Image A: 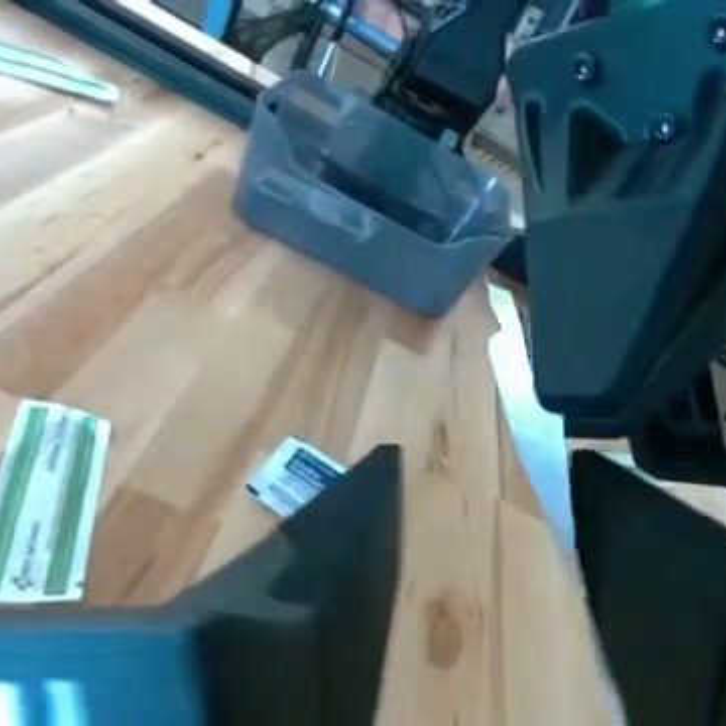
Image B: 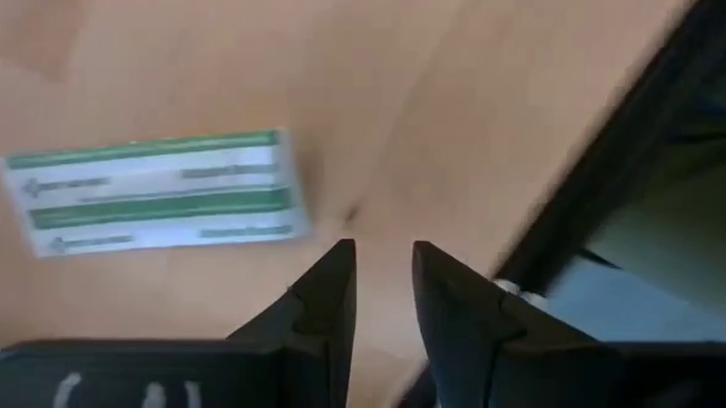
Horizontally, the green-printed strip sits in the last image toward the left.
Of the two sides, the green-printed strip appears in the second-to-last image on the left.
